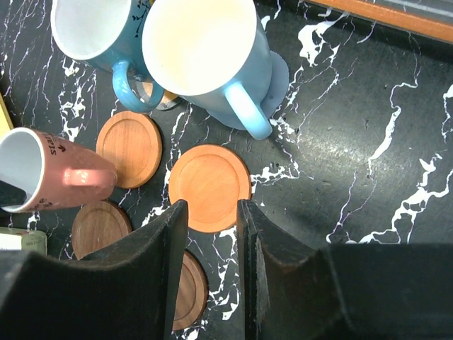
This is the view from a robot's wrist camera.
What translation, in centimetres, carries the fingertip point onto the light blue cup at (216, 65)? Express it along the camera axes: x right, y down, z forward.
(0.1, -8.5, 2.7)
